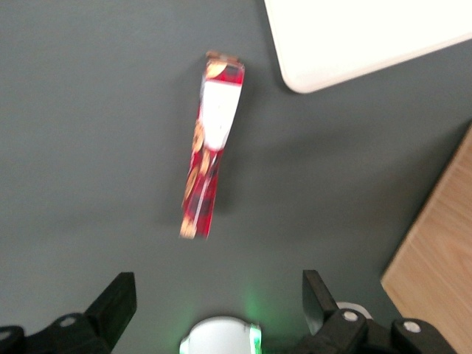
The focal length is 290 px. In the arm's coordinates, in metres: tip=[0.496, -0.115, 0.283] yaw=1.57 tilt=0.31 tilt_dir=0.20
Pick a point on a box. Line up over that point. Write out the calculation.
Box: at (209, 141)
Spot straight below the gripper: (215, 150)
Error right in the image ≈ -0.007 m
Error up in the image ≈ 0.011 m
Image right, in the arm's axes = (cos(yaw), sin(yaw)) = (cos(1.57), sin(1.57)) = (0.001, 1.000)
Image up, in the arm's axes = (-sin(yaw), cos(yaw)) = (-1.000, 0.001)
Move = error right × image right + error up × image up = -0.007 × (0.001, 1.000) + 0.011 × (-1.000, 0.001) = (-0.011, -0.007) m
New position = tip + move = (0.496, -0.115) + (-0.011, -0.007) = (0.485, -0.122) m
Distance to move = √((-0.011)² + (-0.007)²) = 0.013 m
Lined up to begin with (within 0.02 m)? 0.013 < 0.02, so yes
